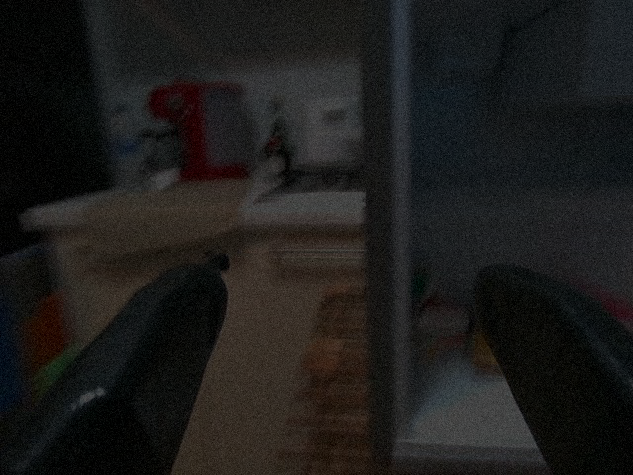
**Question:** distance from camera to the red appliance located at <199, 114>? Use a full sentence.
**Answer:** As far as I can tell, the red appliance located at <199, 114> is 99.5 cm from the camera.

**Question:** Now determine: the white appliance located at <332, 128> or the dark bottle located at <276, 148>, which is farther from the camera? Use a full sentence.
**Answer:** Depth comparison of the white appliance located at <332, 128> and the dark bottle located at <276, 148>: the farther is the dark bottle.

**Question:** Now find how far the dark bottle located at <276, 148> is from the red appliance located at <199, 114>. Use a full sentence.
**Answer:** The straight-line distance between the red appliance located at <199, 114> and the dark bottle located at <276, 148> is 22.4 cm.

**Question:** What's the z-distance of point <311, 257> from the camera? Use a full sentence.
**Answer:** Seen from the camera, point <311, 257> lies at a depth of 76.0 cm.

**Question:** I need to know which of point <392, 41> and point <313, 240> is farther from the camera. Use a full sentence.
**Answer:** Depth comparison of point <392, 41> and point <313, 240>: the farther is point <313, 240>.

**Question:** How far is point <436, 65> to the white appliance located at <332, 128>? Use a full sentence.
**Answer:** Point <436, 65> and the white appliance located at <332, 128> are 41.8 cm apart.

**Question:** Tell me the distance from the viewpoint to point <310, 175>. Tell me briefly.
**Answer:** Looking through the camera, point <310, 175> is about 96.6 cm away.

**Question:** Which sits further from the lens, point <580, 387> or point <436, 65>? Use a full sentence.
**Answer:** Of the pair point <436, 65> and point <580, 387>, the one farther out is point <436, 65>.

